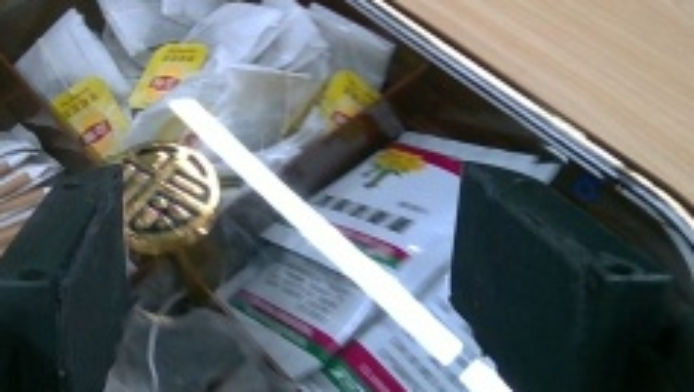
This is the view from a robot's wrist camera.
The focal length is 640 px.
Let me know how far beyond the printed packets at 393,326 the steel divider at 320,232 sits along the viewing direction.
3.1 cm.
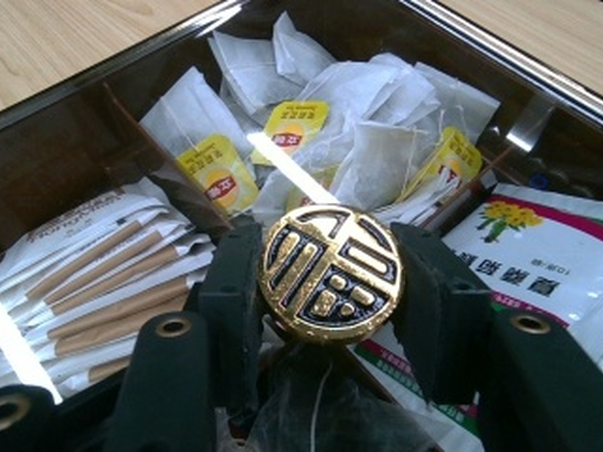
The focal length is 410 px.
Let me know how far beyond the round gold knob at 330,274 pixel 66,162 sits along the viewing direction.
8.5 cm.
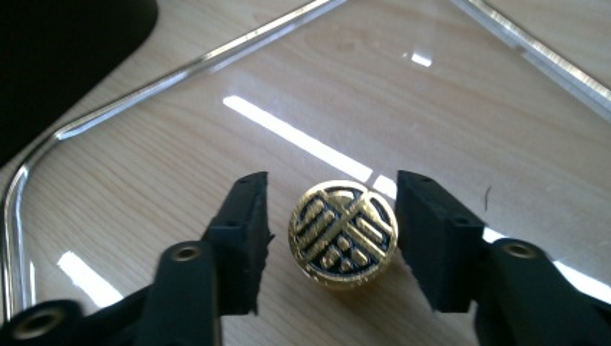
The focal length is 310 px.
Let me know how far beyond pixel 323,201 pixel 502,149 sits along the viewing direction.
3.2 cm.
